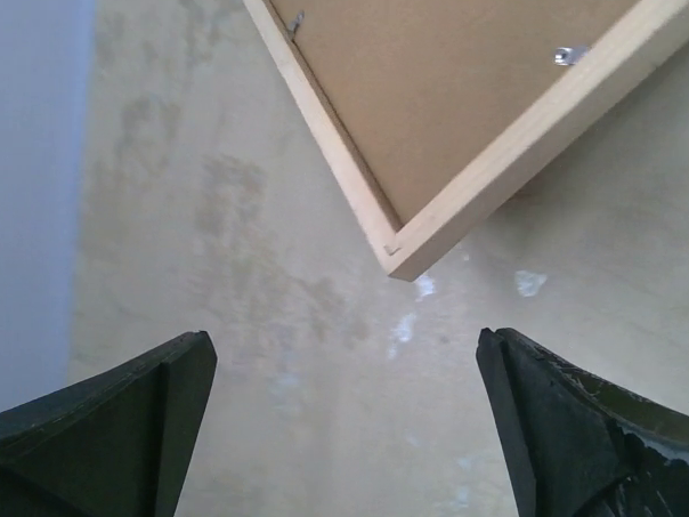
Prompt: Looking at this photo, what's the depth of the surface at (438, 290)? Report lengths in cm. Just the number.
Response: 31.5

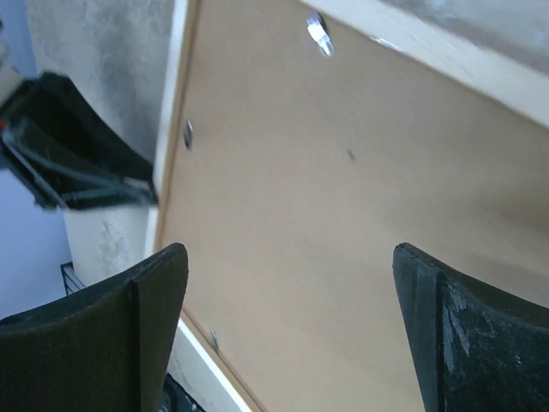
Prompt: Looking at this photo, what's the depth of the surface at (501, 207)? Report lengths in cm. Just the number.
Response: 16.0

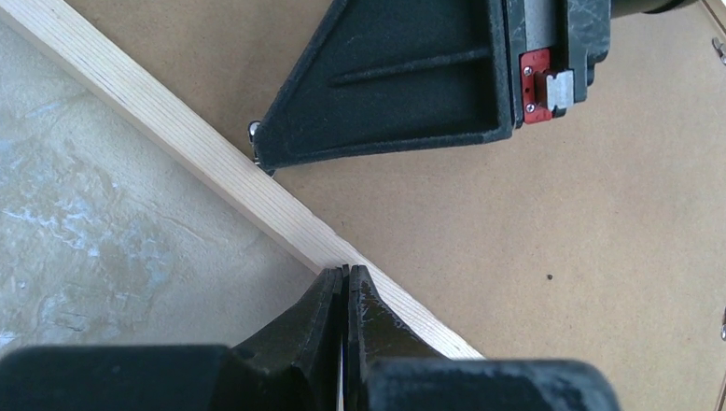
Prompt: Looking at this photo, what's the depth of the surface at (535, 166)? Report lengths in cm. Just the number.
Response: 20.8

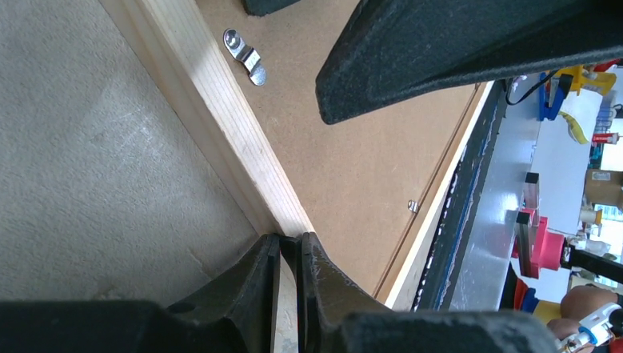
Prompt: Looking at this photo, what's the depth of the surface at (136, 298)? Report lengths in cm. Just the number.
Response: 11.2

